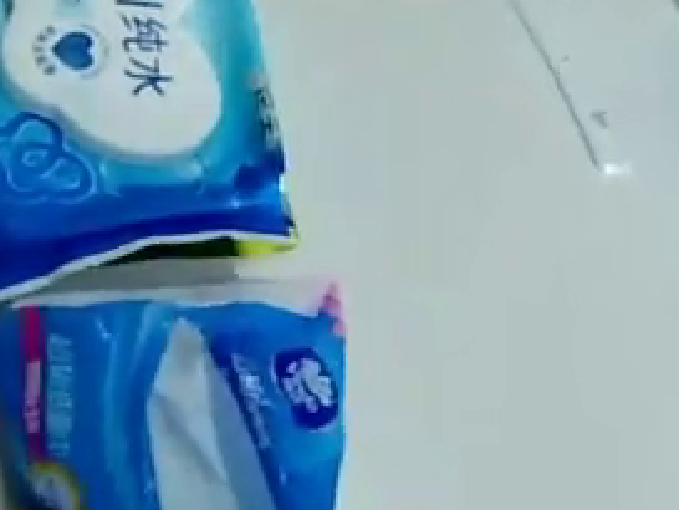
So how far is the surface at (x=98, y=396) from the surface at (x=232, y=215)? 68 millimetres
The surface at (x=232, y=215) is how far from the camera? 149 millimetres
How far away from the viewer does the surface at (x=58, y=344) sit? 102 millimetres
Are the camera and the surface at (x=434, y=307) separated by more than 300 millimetres? Nope
